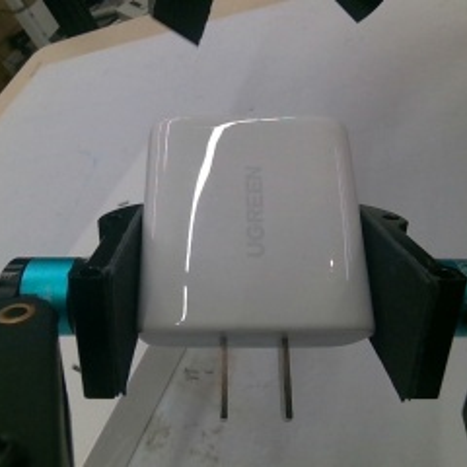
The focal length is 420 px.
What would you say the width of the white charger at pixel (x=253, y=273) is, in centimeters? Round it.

About 5 cm.

